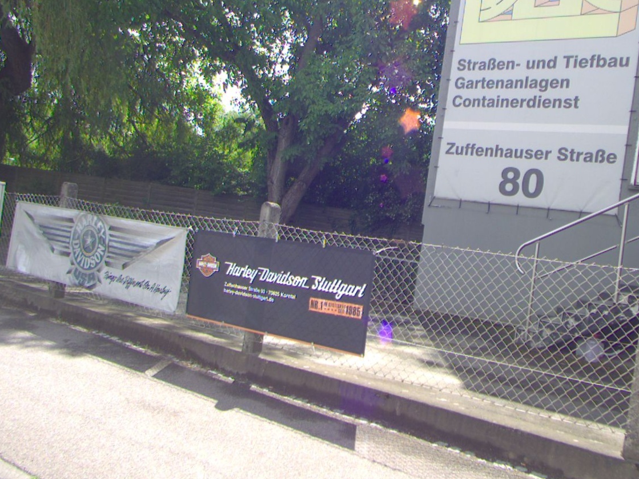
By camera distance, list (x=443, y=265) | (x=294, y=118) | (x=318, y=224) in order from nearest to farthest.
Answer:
1. (x=443, y=265)
2. (x=294, y=118)
3. (x=318, y=224)

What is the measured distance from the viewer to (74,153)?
21.4m

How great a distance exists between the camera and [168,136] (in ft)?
72.1

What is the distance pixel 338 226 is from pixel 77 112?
906 cm

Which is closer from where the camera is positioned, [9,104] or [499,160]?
[499,160]

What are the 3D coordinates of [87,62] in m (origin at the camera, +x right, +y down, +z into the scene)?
(-6.42, -4.74, 16.44)

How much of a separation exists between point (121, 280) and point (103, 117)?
13.8 m

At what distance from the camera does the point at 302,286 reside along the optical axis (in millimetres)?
4687

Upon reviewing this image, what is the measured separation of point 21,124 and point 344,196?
11.7m

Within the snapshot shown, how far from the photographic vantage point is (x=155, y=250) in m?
5.72

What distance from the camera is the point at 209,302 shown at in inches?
206

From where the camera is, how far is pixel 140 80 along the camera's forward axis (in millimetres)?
23072

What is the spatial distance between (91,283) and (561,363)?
211 inches

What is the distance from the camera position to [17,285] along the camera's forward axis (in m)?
7.44

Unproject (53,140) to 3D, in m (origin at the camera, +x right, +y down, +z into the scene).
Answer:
(-9.73, -3.51, 21.88)

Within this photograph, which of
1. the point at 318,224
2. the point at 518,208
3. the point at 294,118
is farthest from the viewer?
the point at 318,224

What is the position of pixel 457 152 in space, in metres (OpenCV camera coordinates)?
(2.39, -1.43, 9.49)

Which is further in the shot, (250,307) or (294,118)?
(294,118)

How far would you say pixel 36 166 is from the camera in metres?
21.8

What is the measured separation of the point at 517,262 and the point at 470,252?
220 centimetres

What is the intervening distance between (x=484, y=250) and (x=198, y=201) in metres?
12.0

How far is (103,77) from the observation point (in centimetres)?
1723

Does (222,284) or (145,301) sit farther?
(145,301)
